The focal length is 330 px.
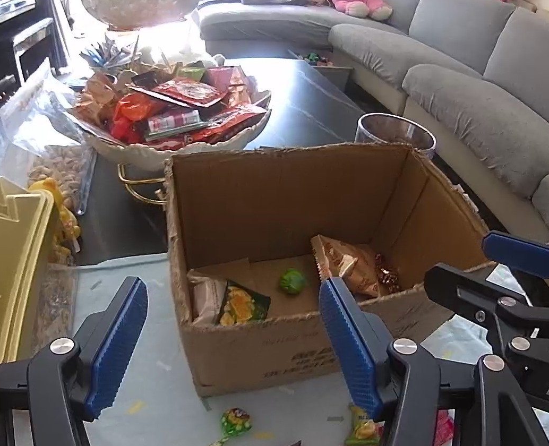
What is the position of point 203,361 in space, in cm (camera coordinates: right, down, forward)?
(-4.0, 8.2, 17.6)

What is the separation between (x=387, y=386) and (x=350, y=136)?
58.3 centimetres

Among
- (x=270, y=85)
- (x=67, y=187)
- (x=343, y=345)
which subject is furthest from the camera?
(x=270, y=85)

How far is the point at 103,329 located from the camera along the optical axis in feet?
0.26

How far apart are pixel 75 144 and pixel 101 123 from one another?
6.3cm

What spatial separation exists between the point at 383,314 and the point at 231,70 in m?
0.43

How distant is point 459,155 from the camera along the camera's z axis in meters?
0.99

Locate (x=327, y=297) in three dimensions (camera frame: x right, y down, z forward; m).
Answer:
(0.019, 0.026, 0.112)

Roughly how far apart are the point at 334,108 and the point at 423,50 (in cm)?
102.5

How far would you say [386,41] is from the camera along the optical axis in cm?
129.1

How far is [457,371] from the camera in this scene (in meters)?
0.07

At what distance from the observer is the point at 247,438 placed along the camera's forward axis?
0.23 meters

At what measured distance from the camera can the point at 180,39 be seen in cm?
58.3

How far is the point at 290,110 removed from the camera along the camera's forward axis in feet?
2.15

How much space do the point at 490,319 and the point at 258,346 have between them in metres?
0.12

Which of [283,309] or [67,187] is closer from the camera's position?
[283,309]

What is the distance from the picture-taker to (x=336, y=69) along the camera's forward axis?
1.50 metres

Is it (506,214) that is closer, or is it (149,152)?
(149,152)

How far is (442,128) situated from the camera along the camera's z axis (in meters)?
1.04

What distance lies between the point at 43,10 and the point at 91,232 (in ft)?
7.43

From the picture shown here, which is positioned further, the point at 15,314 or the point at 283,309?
the point at 283,309

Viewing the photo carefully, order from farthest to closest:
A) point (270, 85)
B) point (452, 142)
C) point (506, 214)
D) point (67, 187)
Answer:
point (452, 142)
point (506, 214)
point (270, 85)
point (67, 187)

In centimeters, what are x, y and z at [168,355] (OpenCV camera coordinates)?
(-9.5, 12.5, 27.5)
